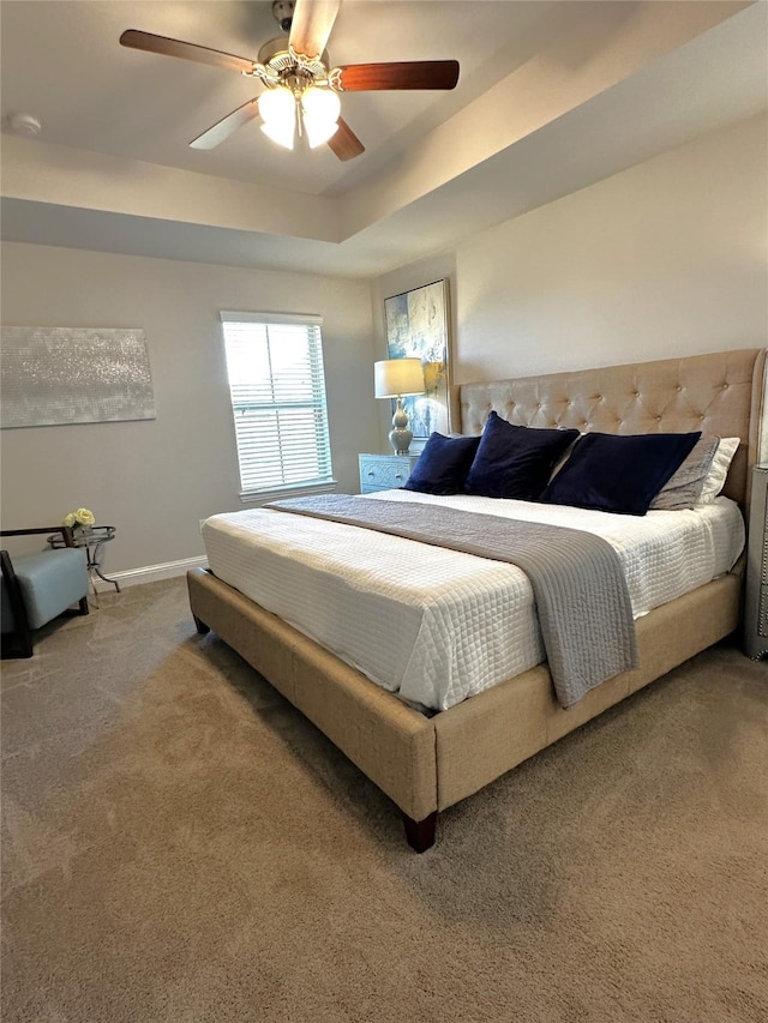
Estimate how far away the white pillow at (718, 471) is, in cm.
234.6
